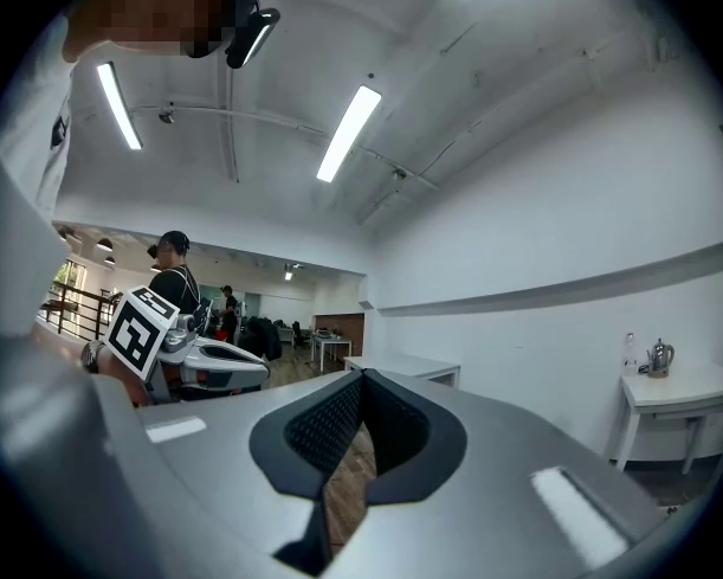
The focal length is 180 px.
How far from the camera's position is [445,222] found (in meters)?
2.066

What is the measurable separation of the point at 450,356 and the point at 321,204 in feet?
10.935

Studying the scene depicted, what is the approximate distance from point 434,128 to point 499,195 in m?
1.074

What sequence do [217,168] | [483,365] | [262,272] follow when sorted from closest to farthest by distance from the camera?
[483,365]
[217,168]
[262,272]

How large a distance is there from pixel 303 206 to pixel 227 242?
1494 millimetres

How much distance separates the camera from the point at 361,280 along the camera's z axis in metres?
3.684

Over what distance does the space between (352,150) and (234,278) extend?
5648mm

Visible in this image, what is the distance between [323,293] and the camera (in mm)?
6340

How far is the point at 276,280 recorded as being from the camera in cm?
603.4

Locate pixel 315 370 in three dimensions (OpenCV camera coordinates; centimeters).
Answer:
(-115.9, 202.0, 420.4)

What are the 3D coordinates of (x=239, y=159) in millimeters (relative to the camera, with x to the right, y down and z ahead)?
(-1902, -1991, 2059)

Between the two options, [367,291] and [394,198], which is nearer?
[394,198]

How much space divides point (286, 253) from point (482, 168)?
10.083 feet

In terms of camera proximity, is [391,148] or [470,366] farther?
[391,148]

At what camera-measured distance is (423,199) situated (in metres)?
2.487

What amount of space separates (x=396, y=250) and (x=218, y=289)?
5957 millimetres

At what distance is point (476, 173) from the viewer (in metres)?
1.643

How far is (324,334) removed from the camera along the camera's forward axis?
4672 mm

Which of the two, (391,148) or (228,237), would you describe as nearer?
(391,148)

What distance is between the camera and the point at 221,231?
2.416 m

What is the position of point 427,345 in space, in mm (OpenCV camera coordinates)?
(909, 773, 2313)

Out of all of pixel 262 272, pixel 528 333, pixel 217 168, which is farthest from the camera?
pixel 262 272

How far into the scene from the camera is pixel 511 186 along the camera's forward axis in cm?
127.1
